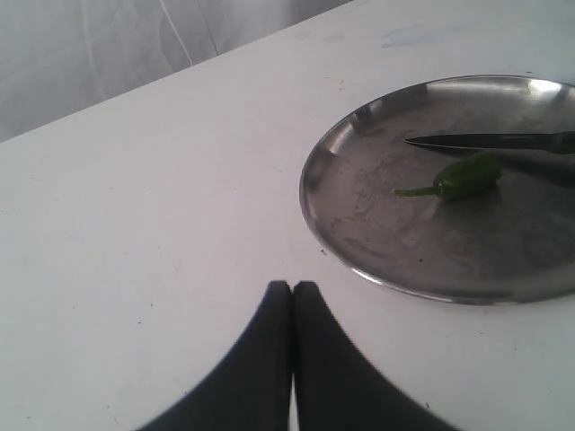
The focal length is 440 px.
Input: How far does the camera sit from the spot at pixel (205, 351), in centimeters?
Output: The spot at pixel (205, 351) sits about 26.0 cm away.
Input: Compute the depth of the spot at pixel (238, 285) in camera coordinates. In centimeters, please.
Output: 29.6 cm from the camera.
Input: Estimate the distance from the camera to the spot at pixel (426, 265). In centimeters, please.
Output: Depth: 26.3 cm.
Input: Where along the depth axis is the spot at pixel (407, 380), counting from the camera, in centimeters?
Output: Somewhere near 21.8 cm.
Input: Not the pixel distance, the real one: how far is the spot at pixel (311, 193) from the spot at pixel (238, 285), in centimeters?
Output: Roughly 9.1 cm in a straight line.
